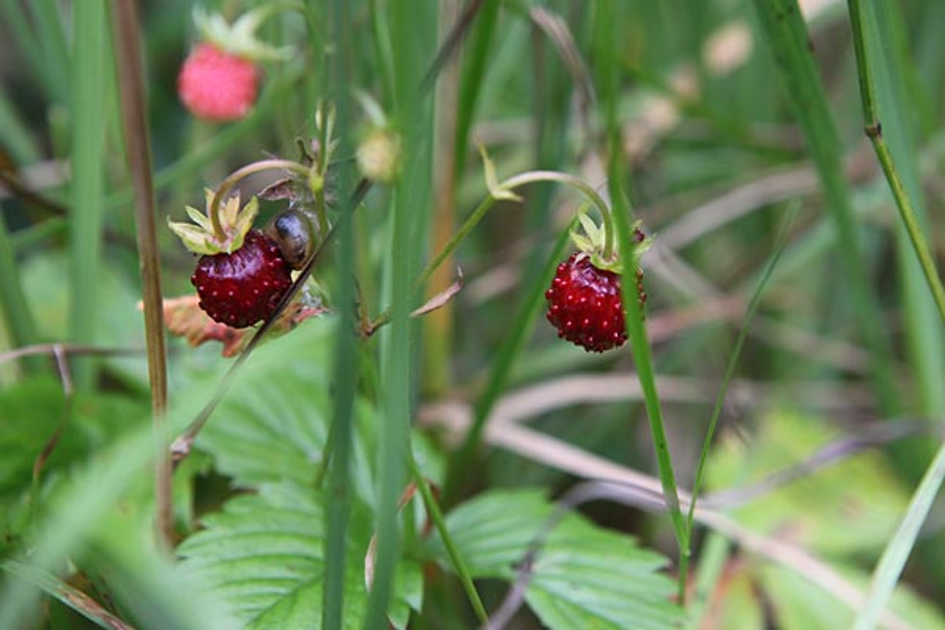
- Identify whichever of the strawberry stem at (507, 194) and the green leaf at (282, 413) lies farther from the camera.
- The green leaf.
- Distance of the green calyx at (219, 227) relative to the strawberry stem at (507, 194) in centimeters? Roughly is fine.
- 3 cm.
- What distance is the narrow blade of grass at (734, 363) from the camera at in centimeters? Roughly is fine.
- 18 cm.
- Estimate depth: the serrated strawberry leaf at (285, 561). Measure in centimeters. Roughly is fine.
- 19 cm.
